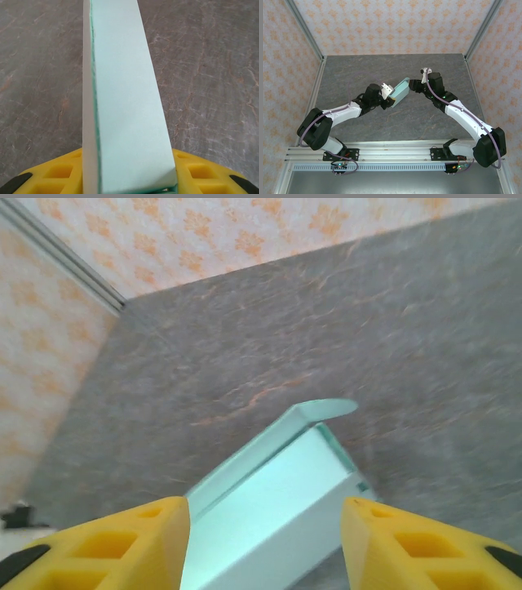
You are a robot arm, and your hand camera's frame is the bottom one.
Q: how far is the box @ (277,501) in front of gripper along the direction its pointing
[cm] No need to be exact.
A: 7
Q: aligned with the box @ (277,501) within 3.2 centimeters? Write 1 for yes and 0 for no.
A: 0
